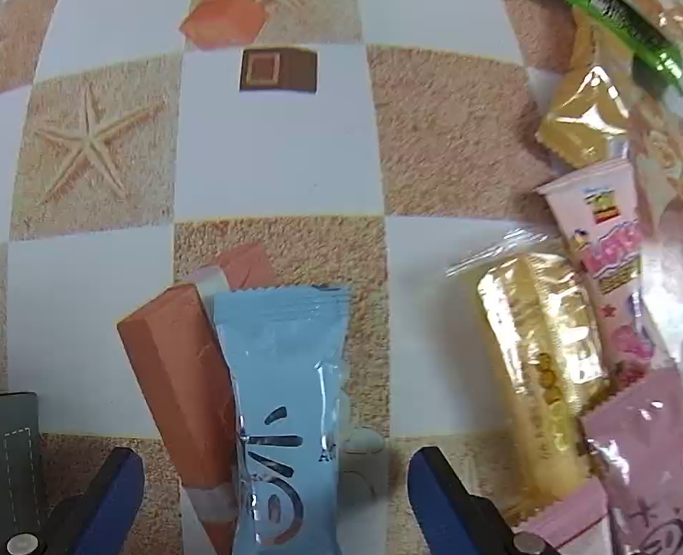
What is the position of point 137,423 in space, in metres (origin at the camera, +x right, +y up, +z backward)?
(-0.060, -0.043, -0.117)

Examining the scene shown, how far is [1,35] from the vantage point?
5.27 inches

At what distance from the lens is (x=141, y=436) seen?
0.116 meters

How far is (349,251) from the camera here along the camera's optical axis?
0.130 m

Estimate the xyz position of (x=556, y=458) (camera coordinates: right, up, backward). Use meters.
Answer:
(0.066, -0.051, -0.114)

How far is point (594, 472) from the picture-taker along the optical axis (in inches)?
4.40

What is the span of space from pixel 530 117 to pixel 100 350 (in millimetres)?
165

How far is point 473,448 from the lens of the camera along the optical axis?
0.410 feet

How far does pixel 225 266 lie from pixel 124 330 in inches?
1.44

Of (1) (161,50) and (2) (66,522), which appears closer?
(2) (66,522)

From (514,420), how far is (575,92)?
4.51 inches

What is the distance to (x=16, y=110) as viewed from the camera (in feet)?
0.421

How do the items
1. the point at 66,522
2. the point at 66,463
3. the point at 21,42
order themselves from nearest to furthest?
the point at 66,522 → the point at 66,463 → the point at 21,42

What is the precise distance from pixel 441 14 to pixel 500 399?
14.2 cm

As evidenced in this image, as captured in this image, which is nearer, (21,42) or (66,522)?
(66,522)

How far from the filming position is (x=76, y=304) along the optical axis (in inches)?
4.74

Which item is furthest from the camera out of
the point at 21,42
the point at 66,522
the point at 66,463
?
the point at 21,42

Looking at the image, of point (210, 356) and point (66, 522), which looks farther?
point (210, 356)

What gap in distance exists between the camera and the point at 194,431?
0.388 ft

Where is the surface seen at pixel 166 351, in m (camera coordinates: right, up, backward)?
(-0.051, -0.021, -0.121)

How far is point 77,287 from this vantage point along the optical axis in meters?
0.121

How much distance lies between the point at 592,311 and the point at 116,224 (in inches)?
5.95
